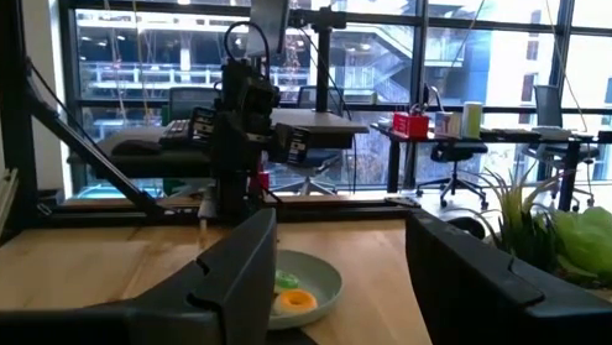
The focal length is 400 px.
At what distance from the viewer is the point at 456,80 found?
350.2 centimetres

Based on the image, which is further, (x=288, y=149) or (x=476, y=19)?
(x=476, y=19)

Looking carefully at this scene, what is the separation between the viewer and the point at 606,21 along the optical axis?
3.54m

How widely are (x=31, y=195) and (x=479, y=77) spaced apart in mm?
3592

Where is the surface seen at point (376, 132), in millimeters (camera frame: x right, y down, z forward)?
(566, -319, 3210)

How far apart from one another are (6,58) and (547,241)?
764 millimetres

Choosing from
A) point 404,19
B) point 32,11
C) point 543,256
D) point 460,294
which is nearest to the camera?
point 460,294

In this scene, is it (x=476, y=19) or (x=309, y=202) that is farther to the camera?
(x=476, y=19)

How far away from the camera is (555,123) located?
3387mm

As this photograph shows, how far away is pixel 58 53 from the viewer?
272.8 centimetres

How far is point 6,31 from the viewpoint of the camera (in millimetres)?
609

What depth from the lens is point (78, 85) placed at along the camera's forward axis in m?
2.99

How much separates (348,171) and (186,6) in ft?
5.84

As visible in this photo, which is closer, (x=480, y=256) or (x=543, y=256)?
(x=480, y=256)

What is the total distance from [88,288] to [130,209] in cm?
26.1

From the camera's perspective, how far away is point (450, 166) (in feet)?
11.12

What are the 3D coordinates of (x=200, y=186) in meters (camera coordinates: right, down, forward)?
(-0.265, 0.034, 1.016)

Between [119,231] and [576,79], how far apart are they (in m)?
4.16

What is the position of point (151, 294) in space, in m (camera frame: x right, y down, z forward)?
(-0.024, 0.019, 0.063)

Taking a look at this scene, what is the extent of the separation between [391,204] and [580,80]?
12.292 feet

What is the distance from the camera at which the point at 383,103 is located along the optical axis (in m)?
3.45

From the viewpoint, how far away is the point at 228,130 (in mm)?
570

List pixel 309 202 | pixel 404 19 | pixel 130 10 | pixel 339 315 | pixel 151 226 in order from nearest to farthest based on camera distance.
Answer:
pixel 339 315
pixel 151 226
pixel 309 202
pixel 130 10
pixel 404 19
